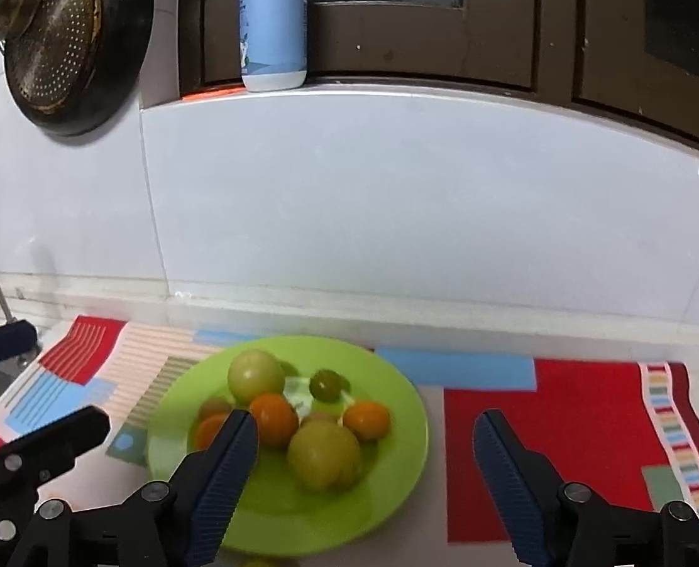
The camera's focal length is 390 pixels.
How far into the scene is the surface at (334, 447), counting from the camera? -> Depth: 22.6 centimeters.
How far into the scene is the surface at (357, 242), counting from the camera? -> Depth: 34.4 centimeters.
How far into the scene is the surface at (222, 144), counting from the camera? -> Depth: 31.6 centimeters.
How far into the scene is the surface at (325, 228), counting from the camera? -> Depth: 34.2 centimeters.
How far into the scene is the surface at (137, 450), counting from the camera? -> Depth: 26.4 centimeters.
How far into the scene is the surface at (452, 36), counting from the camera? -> Depth: 30.2 centimeters.
